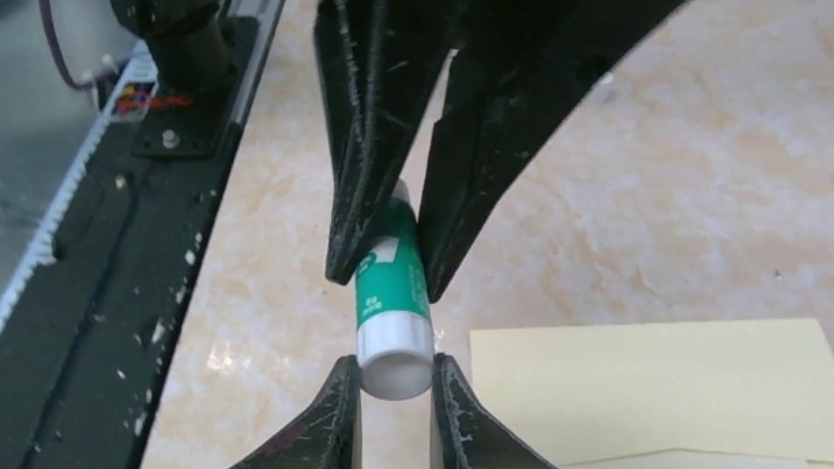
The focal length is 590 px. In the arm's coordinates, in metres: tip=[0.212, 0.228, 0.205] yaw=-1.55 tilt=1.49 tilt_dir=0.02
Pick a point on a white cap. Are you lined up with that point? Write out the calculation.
White cap: pixel (394, 359)
Spot straight below the gripper: (401, 370)
Error right in the picture ≈ -0.001 m
Error up in the picture ≈ -0.004 m
Picture right, in the arm's axes = (cos(yaw), sin(yaw)) = (cos(-1.55), sin(-1.55)) = (0.021, -1.000)
Picture up, in the arm's axes = (-sin(yaw), cos(yaw)) = (1.000, 0.021)
Move = error right × picture right + error up × picture up = -0.001 × (0.021, -1.000) + (-0.004) × (1.000, 0.021) = (-0.004, 0.001) m
Goal = tip + move = (0.212, 0.228) + (-0.004, 0.001) = (0.208, 0.229) m
Length of the move = √((-0.004)² + 0.001²) = 0.004 m
Lined up (within 0.02 m)? 0.004 < 0.02, so yes
